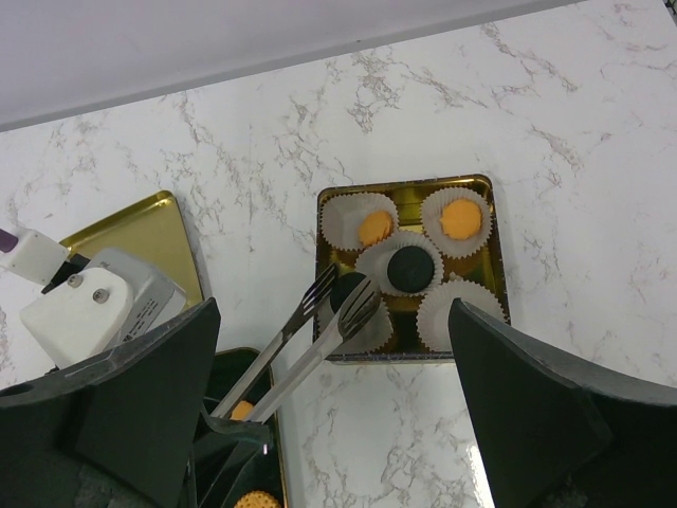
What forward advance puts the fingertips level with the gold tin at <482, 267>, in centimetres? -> 16.1 centimetres.
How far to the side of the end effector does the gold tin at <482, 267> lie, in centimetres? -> Right 14.0 centimetres.
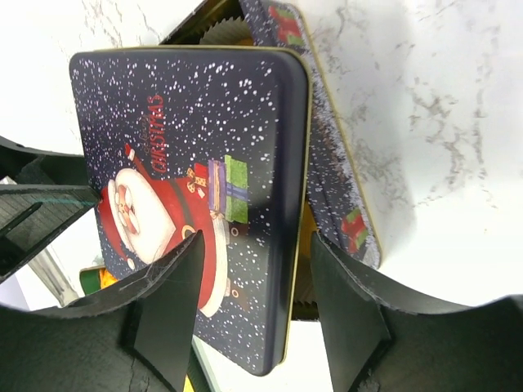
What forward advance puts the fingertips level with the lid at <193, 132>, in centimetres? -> 4.1 centimetres.
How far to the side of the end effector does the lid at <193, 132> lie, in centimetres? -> Left 3.0 centimetres.
